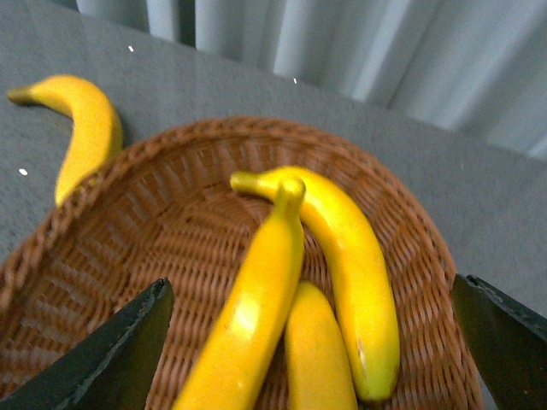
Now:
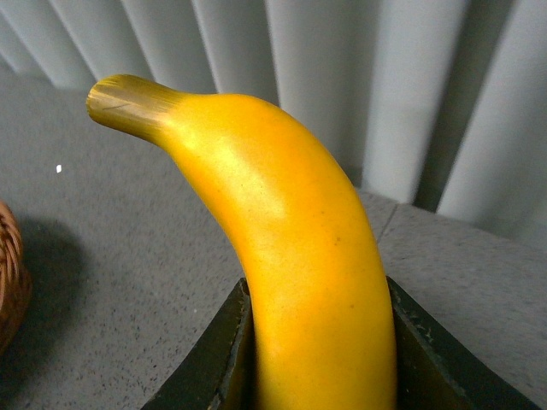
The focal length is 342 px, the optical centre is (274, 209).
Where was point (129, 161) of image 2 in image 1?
out of view
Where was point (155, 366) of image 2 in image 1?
out of view
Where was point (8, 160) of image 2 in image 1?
out of view
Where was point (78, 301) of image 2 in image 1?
out of view
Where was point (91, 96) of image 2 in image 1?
moved
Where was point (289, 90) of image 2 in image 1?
out of view
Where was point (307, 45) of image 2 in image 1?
out of view
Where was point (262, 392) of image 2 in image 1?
moved
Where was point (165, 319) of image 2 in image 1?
out of view
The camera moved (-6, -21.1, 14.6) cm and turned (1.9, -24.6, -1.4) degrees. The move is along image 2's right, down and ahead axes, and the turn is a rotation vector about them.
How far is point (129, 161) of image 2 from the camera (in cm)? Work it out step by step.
Same point in image 1: out of view, so can't triangulate
Depth ≈ 44.6 cm
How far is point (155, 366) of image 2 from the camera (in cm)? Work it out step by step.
Same point in image 1: out of view, so can't triangulate
Depth ≈ 27.2 cm
